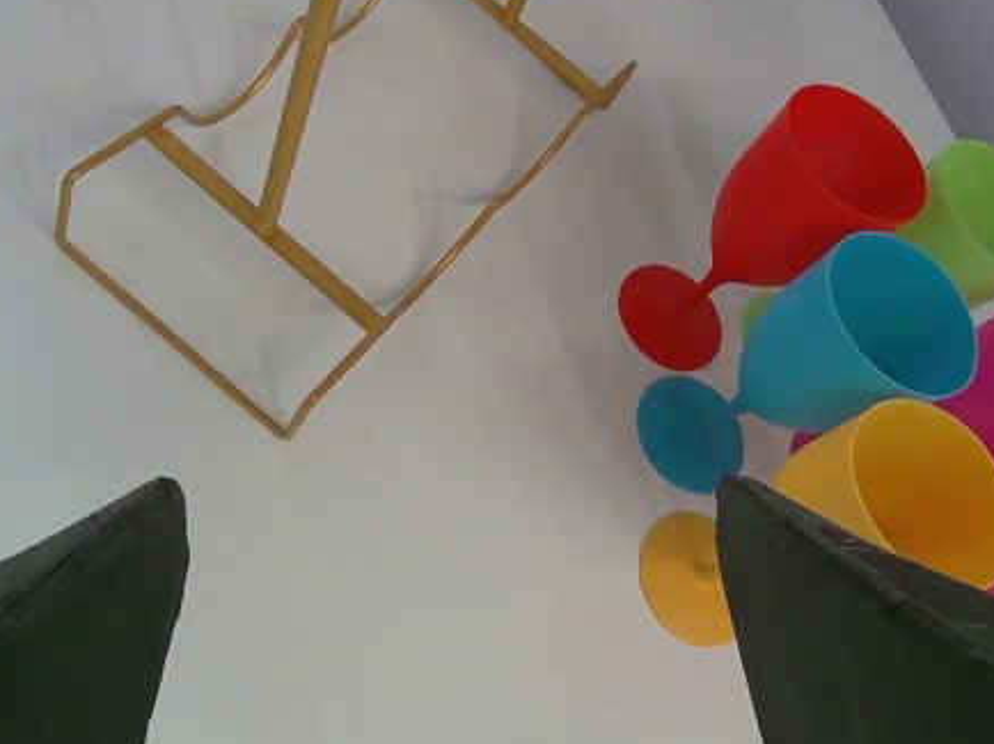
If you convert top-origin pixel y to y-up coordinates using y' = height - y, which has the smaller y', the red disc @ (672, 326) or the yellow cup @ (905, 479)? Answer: the yellow cup
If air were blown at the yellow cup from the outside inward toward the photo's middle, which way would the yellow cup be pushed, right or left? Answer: left
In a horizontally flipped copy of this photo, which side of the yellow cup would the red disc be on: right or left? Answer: right
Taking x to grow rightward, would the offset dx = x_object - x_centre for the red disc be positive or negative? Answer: positive
